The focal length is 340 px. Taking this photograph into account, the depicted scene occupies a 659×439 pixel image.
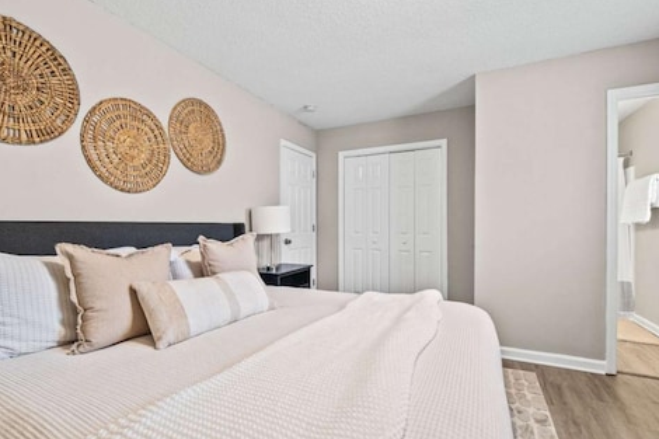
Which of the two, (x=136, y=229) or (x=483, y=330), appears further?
(x=136, y=229)

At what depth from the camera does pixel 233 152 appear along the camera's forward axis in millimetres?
3108

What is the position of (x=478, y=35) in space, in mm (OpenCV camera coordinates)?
(1032, -1270, 2555)

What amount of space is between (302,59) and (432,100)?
1617 mm

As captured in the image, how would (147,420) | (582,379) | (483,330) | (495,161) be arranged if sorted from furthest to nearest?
(495,161), (582,379), (483,330), (147,420)

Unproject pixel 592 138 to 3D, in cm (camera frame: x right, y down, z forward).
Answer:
(203, -61, 282)

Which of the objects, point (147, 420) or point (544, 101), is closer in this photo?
point (147, 420)

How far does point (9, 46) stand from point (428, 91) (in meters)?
3.18

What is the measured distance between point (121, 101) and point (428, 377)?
7.51 ft

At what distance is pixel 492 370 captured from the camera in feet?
3.67

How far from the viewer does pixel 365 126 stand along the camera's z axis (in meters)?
4.46

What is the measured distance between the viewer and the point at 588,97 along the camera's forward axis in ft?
9.31

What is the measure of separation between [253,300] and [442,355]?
99cm

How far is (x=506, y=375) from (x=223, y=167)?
282 centimetres

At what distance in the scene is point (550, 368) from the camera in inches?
108

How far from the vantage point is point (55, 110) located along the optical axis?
1.77 m

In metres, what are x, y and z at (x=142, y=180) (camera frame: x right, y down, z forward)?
(-1.25, -0.25, 2.21)

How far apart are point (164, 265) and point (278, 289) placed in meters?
0.98

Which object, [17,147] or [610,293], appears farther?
[610,293]

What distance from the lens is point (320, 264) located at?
4.57 meters

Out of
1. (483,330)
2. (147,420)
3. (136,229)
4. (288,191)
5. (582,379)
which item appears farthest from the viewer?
(288,191)

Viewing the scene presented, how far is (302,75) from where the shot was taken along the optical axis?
10.0 feet

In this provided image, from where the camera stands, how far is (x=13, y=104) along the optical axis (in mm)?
1604
